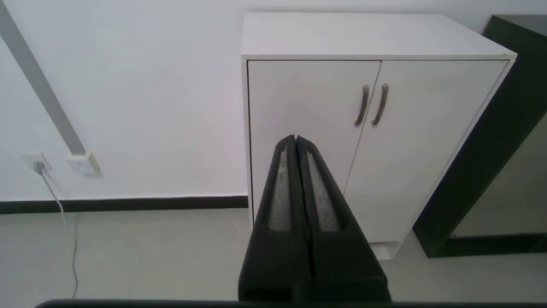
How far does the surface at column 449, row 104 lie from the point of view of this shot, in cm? approximately 67.4 cm
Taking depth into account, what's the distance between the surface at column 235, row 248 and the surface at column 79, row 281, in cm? approximately 62.2 cm
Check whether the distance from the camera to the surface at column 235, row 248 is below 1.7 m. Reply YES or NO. YES
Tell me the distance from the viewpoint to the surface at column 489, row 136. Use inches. approximately 34.1 in
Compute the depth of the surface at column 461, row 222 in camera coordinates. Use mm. approximately 1030 mm
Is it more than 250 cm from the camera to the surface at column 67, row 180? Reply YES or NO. NO
